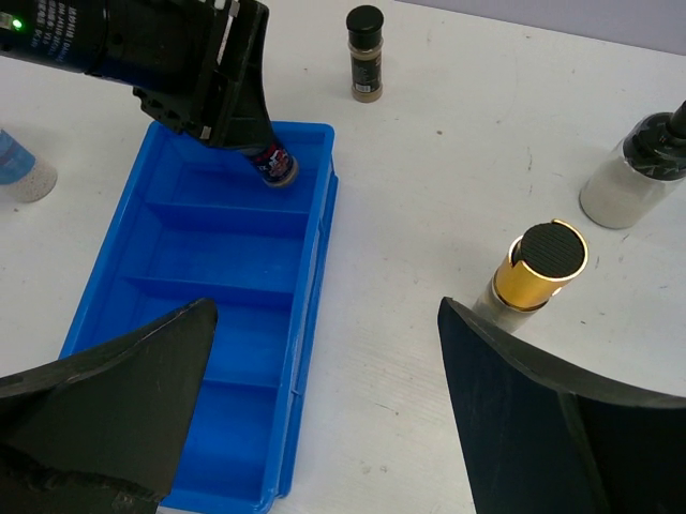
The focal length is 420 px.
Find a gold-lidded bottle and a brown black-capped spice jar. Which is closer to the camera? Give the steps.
Gold-lidded bottle: pixel (539, 268), depth ≈ 25.3 cm
Brown black-capped spice jar: pixel (364, 54), depth ≈ 48.1 cm
Compare the depths: 25.3 < 48.1
Answer: gold-lidded bottle
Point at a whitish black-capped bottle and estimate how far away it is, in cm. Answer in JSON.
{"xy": [630, 178], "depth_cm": 38.2}
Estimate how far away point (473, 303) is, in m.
0.422
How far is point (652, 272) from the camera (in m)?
0.420
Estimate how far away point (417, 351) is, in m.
0.407
